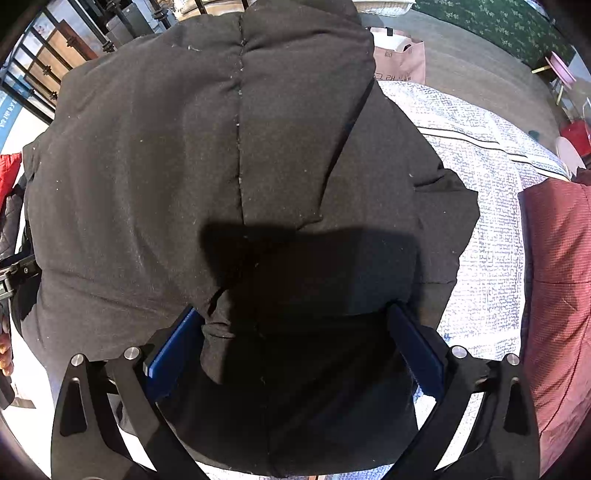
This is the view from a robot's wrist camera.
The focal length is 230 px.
Pixel column 486, row 270 is at a depth of 123 mm.
The camera is separated from pixel column 291, row 266 by 100 mm.
Pixel column 460, row 326 sits 120 mm from the camera.
From pixel column 388, row 198 to pixel column 301, row 209 it is 41 mm.
From where the picture was taken, pixel column 403, row 236 is about 100 mm away.
Measured point to point, pixel column 291, row 266 and pixel column 403, row 236 are 55 mm apart.
Pixel column 220, row 248 is at a depth of 100 mm.
